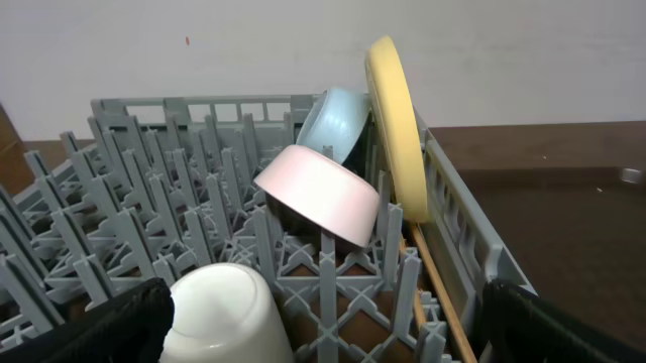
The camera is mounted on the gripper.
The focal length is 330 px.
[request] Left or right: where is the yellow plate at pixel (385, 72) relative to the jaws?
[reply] The answer is right.
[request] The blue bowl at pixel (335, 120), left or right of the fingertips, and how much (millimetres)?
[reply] Should be 11 millimetres right.
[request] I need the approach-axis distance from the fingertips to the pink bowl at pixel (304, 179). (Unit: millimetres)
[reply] 160 millimetres forward.
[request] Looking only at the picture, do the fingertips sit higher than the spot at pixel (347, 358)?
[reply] Yes.
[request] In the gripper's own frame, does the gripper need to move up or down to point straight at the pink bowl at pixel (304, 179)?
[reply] Go down.
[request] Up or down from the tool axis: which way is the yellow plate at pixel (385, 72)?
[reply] Shift up.
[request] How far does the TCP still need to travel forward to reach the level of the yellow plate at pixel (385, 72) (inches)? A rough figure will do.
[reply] About 8 inches.
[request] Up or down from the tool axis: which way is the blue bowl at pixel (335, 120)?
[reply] It's down in the gripper's frame.
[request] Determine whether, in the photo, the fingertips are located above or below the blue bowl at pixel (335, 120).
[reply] In the photo, the fingertips are below the blue bowl at pixel (335, 120).
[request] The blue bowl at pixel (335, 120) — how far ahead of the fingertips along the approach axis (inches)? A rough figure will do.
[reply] About 12 inches along the axis.
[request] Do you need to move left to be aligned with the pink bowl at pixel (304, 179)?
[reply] Yes
